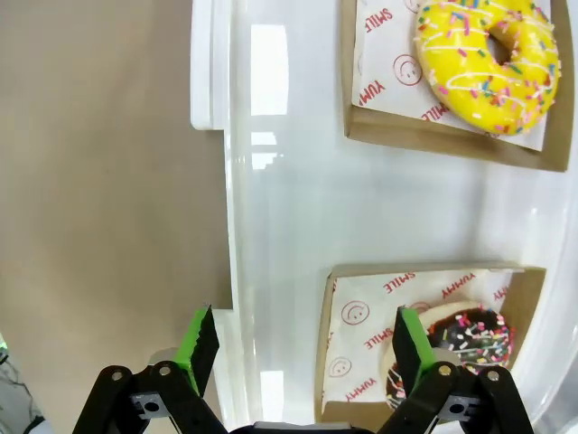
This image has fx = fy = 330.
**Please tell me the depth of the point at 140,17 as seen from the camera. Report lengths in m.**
0.152 meters

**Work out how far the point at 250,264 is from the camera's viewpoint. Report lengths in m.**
0.184 meters

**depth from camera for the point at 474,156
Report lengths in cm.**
14.2 centimeters

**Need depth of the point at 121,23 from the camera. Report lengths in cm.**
15.2 centimeters

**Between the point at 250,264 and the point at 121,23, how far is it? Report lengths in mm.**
167 millimeters

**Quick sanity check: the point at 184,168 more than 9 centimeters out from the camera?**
Yes

